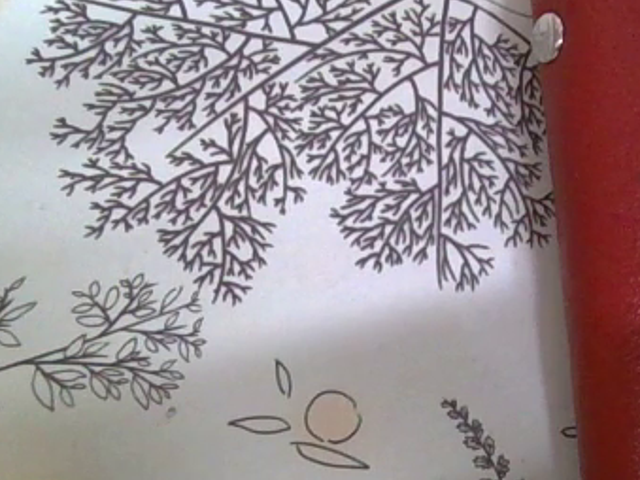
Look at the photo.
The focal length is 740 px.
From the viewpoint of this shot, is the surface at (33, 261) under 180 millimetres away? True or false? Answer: true
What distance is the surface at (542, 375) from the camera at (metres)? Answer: 0.100 metres
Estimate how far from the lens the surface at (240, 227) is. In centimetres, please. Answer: 10.5 centimetres
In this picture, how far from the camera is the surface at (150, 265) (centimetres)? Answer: 10.5 centimetres
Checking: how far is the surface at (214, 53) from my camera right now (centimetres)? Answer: 11.0 centimetres
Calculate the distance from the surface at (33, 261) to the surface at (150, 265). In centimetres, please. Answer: 1.5 centimetres
